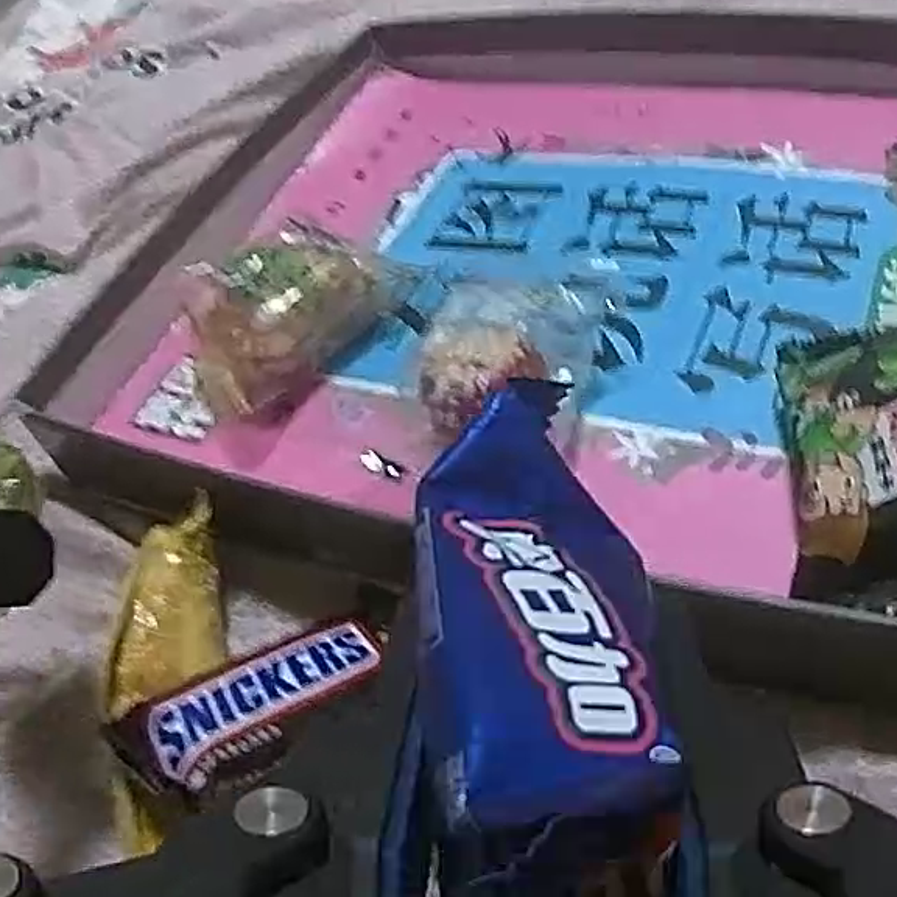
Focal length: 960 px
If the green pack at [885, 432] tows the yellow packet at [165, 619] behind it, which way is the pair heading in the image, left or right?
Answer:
right
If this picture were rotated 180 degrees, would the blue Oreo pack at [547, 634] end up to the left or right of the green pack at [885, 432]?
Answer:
right
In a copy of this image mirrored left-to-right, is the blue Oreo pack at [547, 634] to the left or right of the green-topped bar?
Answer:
left
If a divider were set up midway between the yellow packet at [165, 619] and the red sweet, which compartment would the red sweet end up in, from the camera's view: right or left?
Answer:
right
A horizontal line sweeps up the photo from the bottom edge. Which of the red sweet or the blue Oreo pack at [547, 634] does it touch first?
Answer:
the blue Oreo pack
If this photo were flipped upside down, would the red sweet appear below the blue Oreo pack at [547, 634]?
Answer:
yes
